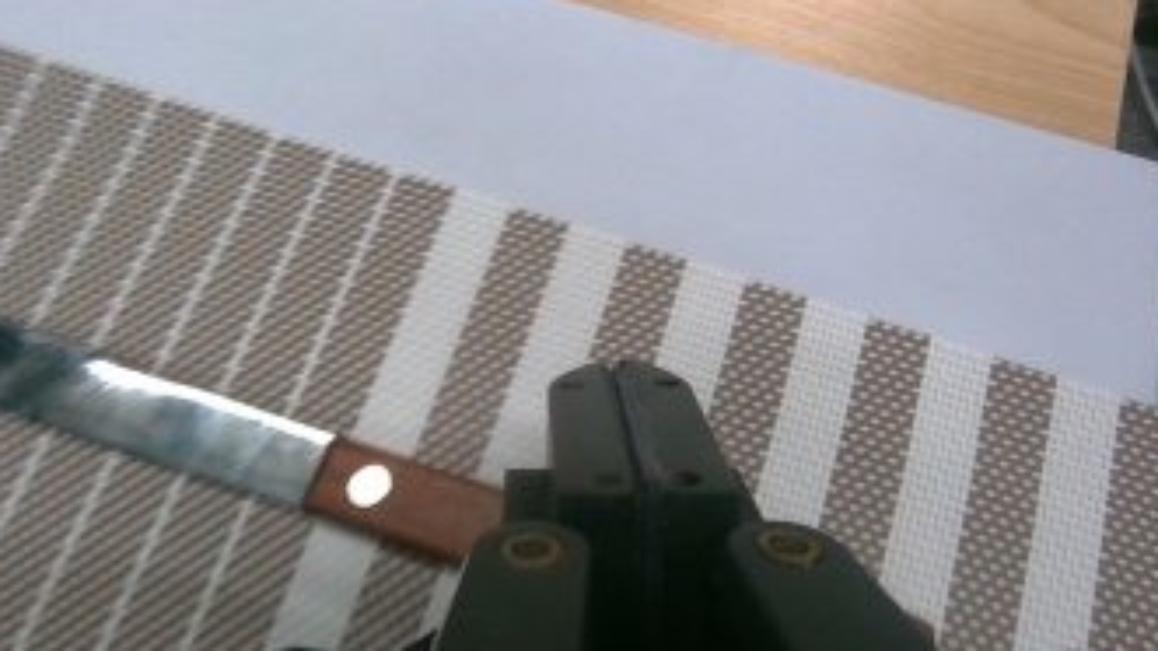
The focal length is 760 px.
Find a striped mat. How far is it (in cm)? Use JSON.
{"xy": [781, 365], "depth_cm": 13.3}
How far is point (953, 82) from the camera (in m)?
0.173
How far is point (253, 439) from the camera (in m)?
0.128
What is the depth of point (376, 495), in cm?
11.7
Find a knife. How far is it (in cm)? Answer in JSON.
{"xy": [152, 421], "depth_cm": 13.0}
